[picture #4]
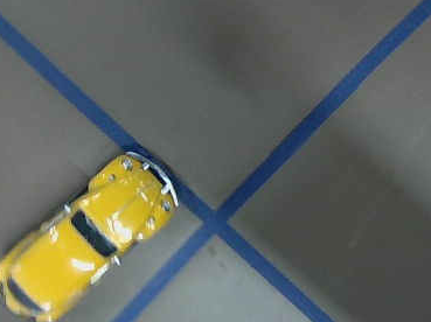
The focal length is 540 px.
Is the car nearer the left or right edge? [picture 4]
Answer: left
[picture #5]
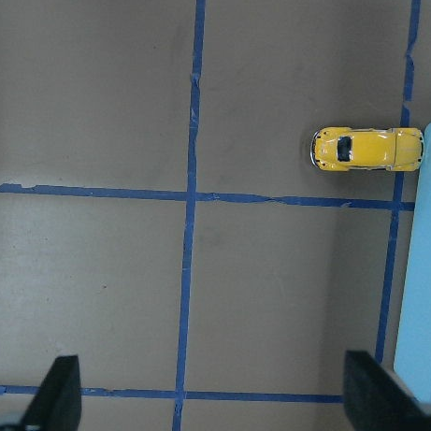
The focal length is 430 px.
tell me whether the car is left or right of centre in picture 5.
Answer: right
